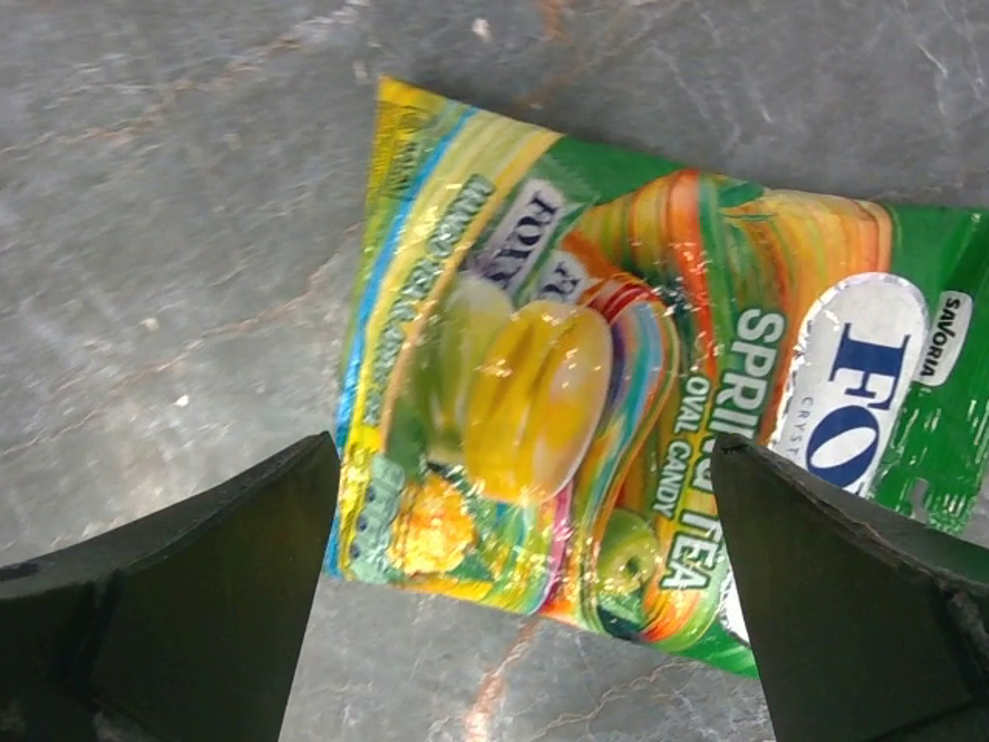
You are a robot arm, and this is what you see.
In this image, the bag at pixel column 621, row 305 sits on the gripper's right.
